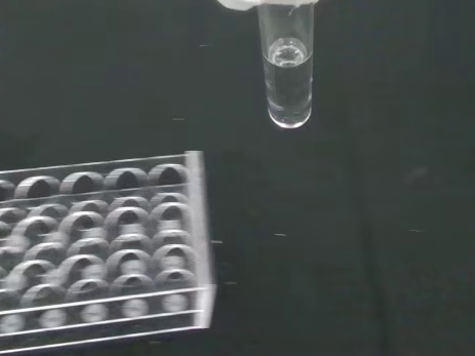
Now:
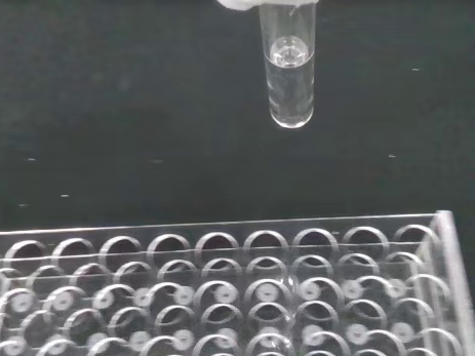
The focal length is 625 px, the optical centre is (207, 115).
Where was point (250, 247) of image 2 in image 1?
[43, 201]
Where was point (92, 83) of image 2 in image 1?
out of view
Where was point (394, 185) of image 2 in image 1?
[178, 142]
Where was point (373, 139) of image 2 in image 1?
[163, 104]
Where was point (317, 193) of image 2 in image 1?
[110, 152]
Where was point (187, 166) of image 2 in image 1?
out of view
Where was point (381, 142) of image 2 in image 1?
[169, 107]
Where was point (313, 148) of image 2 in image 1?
[110, 114]
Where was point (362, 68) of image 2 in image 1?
[158, 44]
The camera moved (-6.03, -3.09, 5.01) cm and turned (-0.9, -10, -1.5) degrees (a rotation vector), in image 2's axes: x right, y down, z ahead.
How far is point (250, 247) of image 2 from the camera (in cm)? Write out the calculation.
Same point in image 1: (43, 201)
Lens distortion: small
Without the rotation = (43, 201) rotated by (0.9, 10, 1.5) degrees = (154, 186)
Shift in x = 154 - 250 = -96 px
Pixels from centre = 154 - 207 = -53 px
Depth = (focal length * move right - pixels from centre * move ahead) / shift = (625 * (-6.03) - (-53) * 5.01) / (-96) = (-3768.75 - (-265.53)) / (-96) = -3503.22 / (-96) = 36.5 cm
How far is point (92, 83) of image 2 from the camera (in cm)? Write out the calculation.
Same point in image 1: out of view, so can't triangulate
Depth by eye: about 45.7 cm
